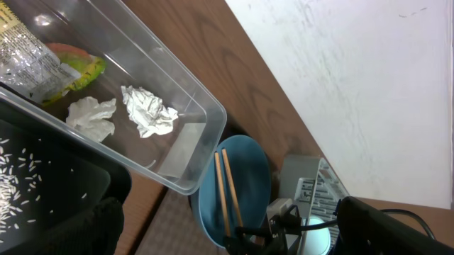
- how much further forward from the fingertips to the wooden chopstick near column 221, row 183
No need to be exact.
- 0.26 meters
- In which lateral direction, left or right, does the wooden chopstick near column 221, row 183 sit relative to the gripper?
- Left
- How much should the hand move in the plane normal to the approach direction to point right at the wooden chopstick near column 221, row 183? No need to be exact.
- Left: 0.01 meters, then down: 0.21 meters
